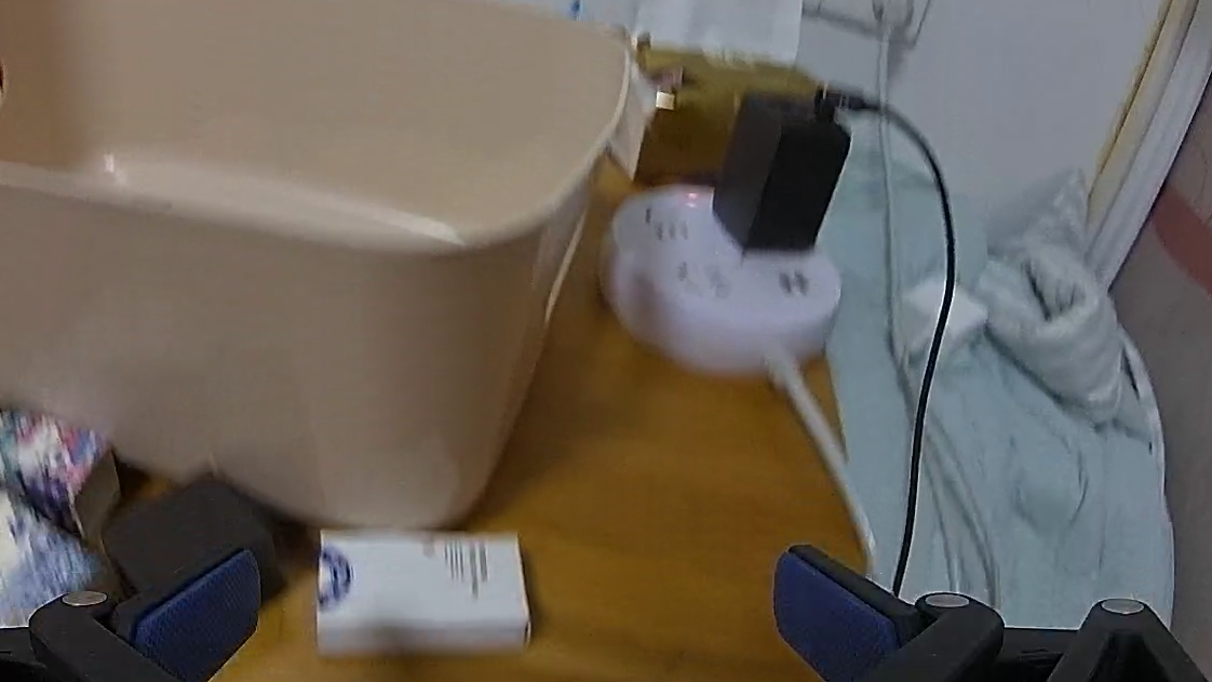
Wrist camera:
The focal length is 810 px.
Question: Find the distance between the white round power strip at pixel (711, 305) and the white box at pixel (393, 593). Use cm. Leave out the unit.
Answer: 18.0

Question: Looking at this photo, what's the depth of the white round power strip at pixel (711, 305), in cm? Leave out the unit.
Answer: 32.7

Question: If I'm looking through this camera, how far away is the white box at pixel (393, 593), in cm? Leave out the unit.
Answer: 21.8

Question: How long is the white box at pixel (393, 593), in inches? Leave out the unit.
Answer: 2.3

